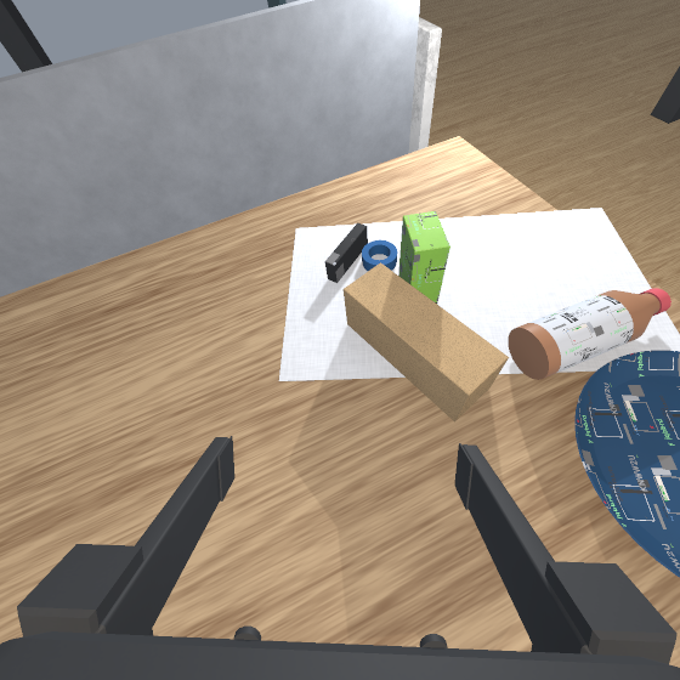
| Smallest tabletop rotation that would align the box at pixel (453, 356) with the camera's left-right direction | 50 deg |
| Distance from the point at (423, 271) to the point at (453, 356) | 10.9cm |
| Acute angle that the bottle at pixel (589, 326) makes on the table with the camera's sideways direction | 21 deg |
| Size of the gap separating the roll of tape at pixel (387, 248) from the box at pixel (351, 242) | 0.8cm |
